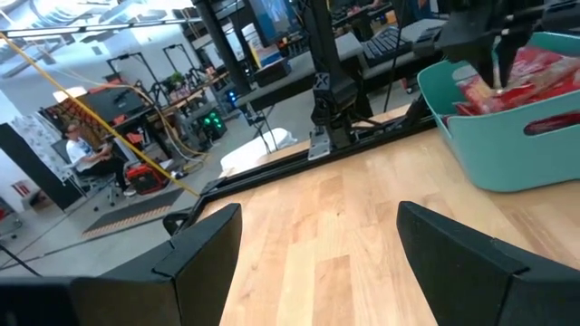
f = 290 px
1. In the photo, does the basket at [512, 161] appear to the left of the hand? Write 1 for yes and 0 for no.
0
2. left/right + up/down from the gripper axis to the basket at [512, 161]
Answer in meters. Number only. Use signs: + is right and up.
(0.241, -0.053)
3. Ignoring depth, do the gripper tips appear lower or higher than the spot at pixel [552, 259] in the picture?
higher
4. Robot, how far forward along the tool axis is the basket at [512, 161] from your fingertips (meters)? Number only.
0.219
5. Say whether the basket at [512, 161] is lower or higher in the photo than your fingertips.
higher
